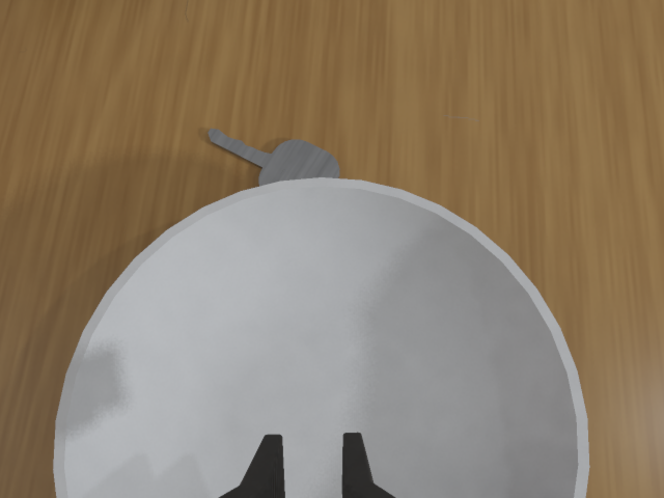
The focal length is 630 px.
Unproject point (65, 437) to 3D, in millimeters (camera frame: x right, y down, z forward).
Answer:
(-73, 52, 172)

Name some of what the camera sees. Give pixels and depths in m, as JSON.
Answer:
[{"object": "bowl", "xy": [323, 357], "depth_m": 0.209}, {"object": "key", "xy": [281, 159], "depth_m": 0.234}]

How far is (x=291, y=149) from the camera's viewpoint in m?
0.235

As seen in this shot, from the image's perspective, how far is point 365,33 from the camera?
10.03 inches

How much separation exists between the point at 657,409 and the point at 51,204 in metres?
0.224

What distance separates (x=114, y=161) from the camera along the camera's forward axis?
239mm

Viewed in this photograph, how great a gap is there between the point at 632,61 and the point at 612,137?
0.118 ft

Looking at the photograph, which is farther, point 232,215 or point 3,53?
point 3,53

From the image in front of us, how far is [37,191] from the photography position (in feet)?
0.772

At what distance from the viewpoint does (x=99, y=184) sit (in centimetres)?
23.6

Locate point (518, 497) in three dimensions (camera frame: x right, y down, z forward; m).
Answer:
(0.053, 0.071, 0.179)

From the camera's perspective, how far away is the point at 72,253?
22.7 centimetres

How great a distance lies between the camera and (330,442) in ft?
0.655

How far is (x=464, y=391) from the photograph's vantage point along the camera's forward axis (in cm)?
20.0

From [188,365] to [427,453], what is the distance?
0.082m

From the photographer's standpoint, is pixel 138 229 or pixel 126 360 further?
pixel 138 229

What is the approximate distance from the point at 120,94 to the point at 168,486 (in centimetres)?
14.9
